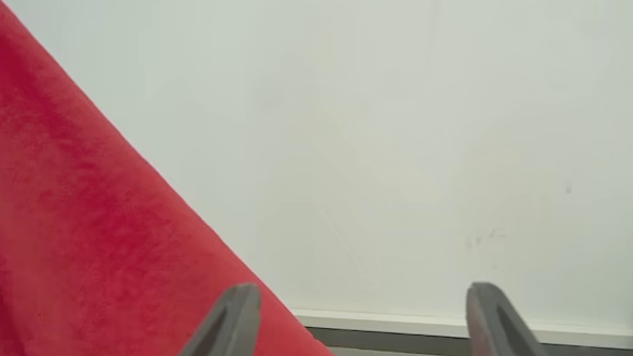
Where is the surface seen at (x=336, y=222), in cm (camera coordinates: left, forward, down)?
(-2.8, 74.2, 6.1)

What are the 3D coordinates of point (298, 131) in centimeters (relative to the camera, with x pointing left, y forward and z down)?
(2.2, 70.9, -5.7)

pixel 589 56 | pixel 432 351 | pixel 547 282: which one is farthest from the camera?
pixel 432 351

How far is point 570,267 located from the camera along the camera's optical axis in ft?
2.075

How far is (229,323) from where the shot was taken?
0.320 ft

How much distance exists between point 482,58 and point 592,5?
0.385 feet

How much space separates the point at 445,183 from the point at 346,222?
0.504 ft

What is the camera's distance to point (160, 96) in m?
0.769

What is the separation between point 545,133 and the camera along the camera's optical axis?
0.589 m

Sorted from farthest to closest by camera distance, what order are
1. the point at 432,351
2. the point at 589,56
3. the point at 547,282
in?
the point at 432,351, the point at 547,282, the point at 589,56

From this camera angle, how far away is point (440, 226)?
68.3 cm

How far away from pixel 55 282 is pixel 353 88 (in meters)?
0.531

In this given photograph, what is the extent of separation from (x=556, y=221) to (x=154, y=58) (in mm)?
552

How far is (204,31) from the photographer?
0.707 m

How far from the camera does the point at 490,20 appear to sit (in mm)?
572

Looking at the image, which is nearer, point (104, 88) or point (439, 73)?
point (439, 73)

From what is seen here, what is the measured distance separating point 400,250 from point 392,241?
0.017 meters

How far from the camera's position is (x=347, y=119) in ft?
2.221

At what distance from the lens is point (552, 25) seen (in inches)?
21.64

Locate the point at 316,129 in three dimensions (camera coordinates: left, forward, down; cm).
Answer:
(-0.1, 69.8, -5.9)

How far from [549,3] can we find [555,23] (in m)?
0.019

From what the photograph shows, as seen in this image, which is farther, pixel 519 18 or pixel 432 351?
pixel 432 351

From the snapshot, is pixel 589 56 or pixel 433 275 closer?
pixel 589 56
